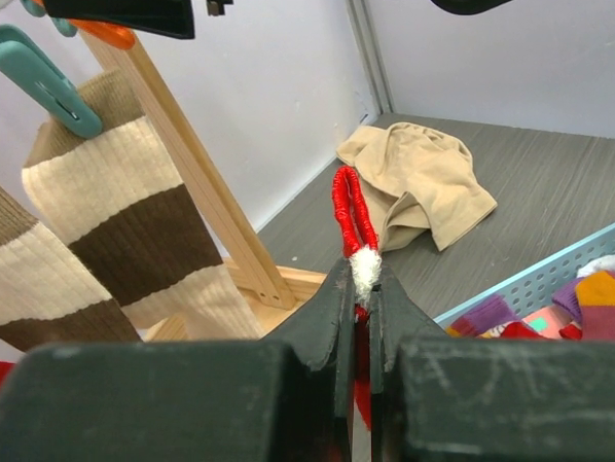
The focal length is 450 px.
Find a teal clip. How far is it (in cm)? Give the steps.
Location: (19, 58)
Opposite edges: (26, 91), (53, 64)
Apparent size = √((53 - 26)² + (91 - 64)²) = 38 px
True size ≈ 1.8 cm
Depth = focal length · true size / apparent size = 450 · 1.8 / 38 = 21.3 cm
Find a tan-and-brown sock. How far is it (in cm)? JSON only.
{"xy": [13, 281], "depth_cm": 19.8}
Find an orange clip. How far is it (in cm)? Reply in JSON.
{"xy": [113, 34], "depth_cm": 27.2}
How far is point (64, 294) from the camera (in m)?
0.21
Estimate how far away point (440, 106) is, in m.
0.86
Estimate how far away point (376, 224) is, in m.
0.62
